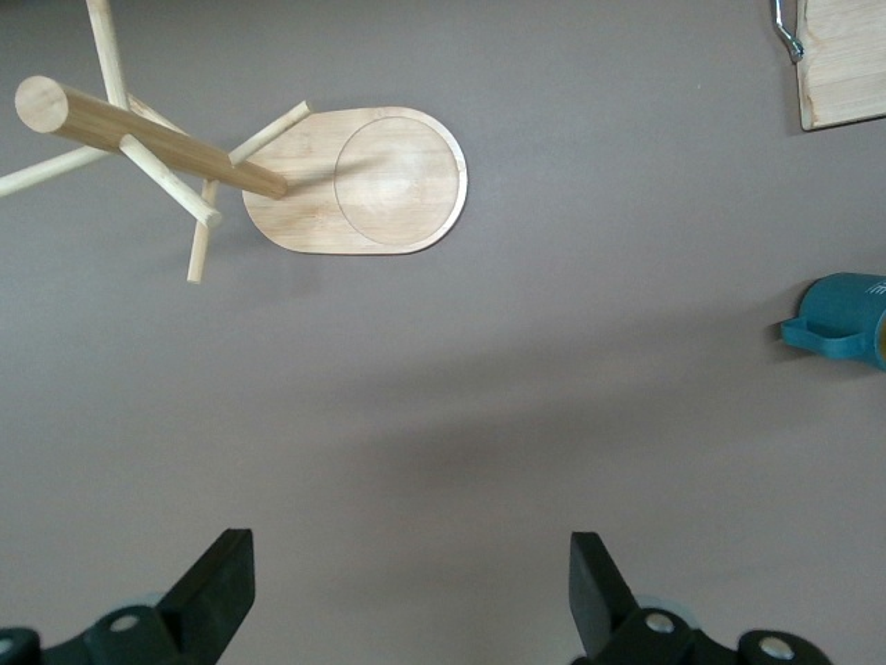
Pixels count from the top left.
The rack at pixel 277,173 sideways from the fingers: how far?
left: 152 mm

What's the forward offset of the rack at pixel 277,173 from the fingertips along the tool axis?
approximately 364 mm

